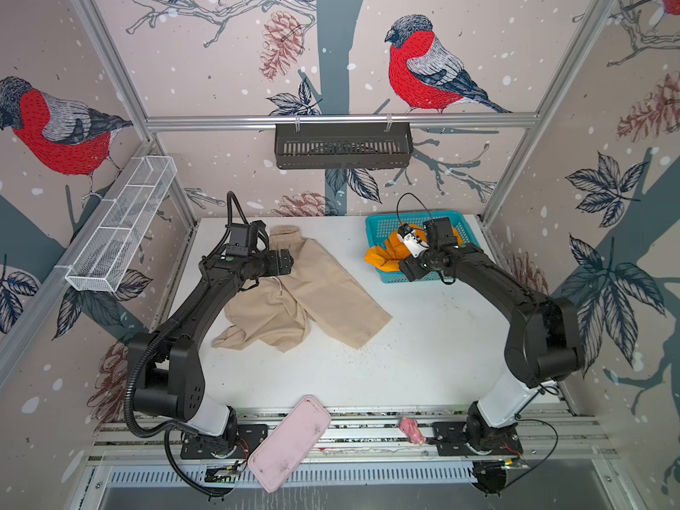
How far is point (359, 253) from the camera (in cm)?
111.4
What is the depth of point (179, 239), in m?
1.199
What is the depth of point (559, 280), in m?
0.865
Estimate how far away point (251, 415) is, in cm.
80.8
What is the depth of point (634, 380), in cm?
66.5
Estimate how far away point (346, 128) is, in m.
0.927
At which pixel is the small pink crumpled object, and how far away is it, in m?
(409, 426), 0.733 m
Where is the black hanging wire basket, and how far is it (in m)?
(296, 148), 0.951 m
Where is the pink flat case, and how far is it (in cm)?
(278, 459), 69.4 cm
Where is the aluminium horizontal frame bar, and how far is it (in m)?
(343, 121), 0.921 m
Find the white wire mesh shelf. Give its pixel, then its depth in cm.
(99, 264), 70.6 cm
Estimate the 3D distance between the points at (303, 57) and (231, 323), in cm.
78.5
